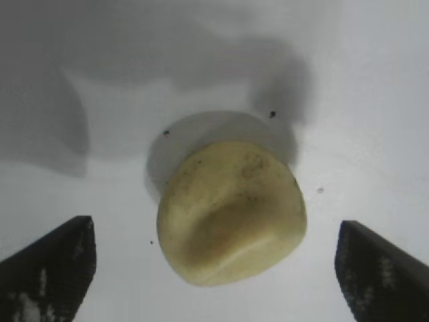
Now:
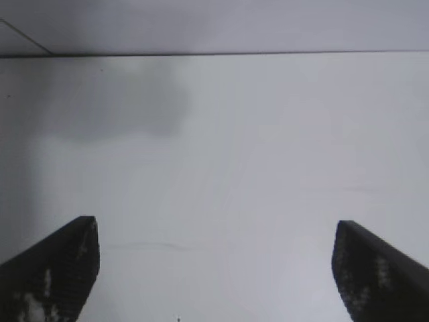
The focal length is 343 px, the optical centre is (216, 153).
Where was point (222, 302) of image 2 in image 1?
[389, 61]
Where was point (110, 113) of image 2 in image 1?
out of view
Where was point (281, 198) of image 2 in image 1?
out of view
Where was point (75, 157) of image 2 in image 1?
out of view
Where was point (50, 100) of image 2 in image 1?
out of view
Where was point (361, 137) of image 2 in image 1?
out of view
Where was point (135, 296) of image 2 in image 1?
[211, 15]
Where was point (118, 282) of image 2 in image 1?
out of view
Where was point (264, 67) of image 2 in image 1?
out of view
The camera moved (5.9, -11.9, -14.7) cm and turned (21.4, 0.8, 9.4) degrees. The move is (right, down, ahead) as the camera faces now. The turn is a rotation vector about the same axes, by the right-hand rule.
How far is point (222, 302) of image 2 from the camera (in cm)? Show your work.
In image 1: (389, 61)
Lens distortion: small
Without the rotation = (389, 61) rotated by (-21.4, -0.8, -9.4) degrees = (370, 166)
Disparity in x = 370 - 222 = 148 px
Pixels from centre = 370 - 216 = 154 px
Depth = (focal length * move right - pixels from centre * move ahead) / disparity = (343 * 5.9 - 154 * (-14.7)) / 148 = (2023.7 - (-2263.8)) / 148 = 4287.5 / 148 = 29.0 cm
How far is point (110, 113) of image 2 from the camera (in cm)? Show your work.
In image 1: out of view, so can't triangulate
Depth: about 29.8 cm
